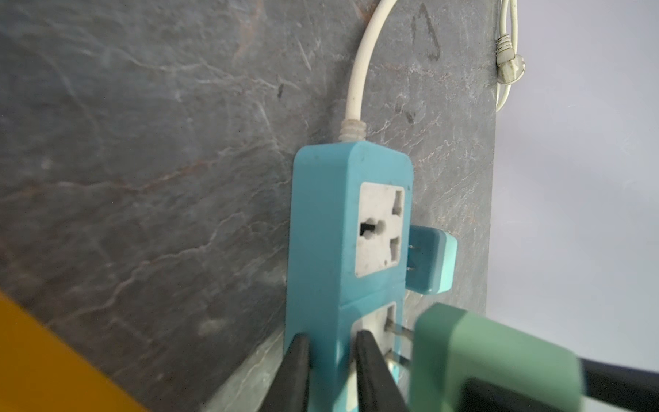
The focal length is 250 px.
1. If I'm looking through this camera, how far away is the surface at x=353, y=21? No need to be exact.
~13 centimetres.
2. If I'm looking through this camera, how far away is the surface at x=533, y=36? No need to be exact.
~34 centimetres.
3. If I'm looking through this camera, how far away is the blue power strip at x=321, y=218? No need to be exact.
~9 centimetres.
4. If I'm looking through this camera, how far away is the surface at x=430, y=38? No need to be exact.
~19 centimetres.
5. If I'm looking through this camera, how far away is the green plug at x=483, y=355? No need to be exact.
~8 centimetres.
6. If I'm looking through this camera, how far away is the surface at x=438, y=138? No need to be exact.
~21 centimetres.
